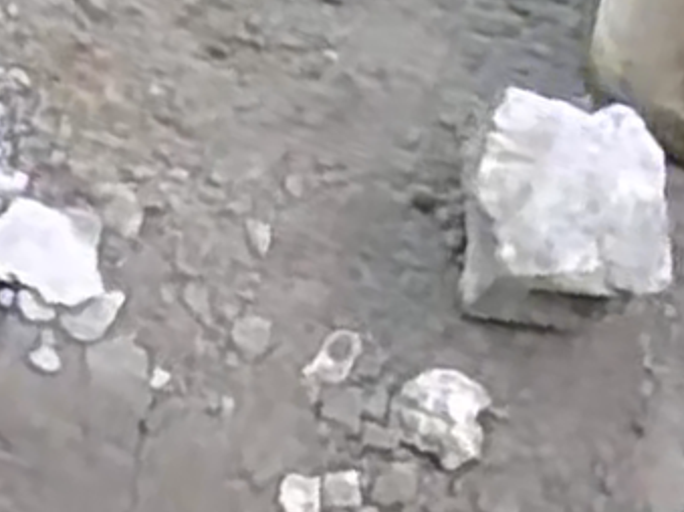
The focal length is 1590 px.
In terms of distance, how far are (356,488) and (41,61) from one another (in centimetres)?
48.2

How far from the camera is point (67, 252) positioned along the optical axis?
1368 mm

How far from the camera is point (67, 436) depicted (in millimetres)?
1334

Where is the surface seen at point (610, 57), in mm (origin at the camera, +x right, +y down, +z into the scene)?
(265, -196, 1555)

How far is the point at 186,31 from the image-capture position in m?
1.55

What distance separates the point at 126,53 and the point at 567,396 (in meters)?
0.52

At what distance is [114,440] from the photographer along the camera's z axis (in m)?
1.34

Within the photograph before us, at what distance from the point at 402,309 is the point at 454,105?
23.1 centimetres

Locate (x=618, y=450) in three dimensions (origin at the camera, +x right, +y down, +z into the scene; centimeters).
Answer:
(25.5, 18.0, 145.9)

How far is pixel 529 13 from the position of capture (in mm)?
1677

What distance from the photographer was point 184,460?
1354 mm

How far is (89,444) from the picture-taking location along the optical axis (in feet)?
4.38

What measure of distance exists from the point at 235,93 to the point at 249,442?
0.34 m

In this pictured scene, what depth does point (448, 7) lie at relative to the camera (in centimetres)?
166.9

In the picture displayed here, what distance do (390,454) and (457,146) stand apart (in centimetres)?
30.8

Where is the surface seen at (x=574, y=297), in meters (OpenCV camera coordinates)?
(0.204, 0.036, 1.388)

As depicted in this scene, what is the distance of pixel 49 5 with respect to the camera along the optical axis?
1520 mm
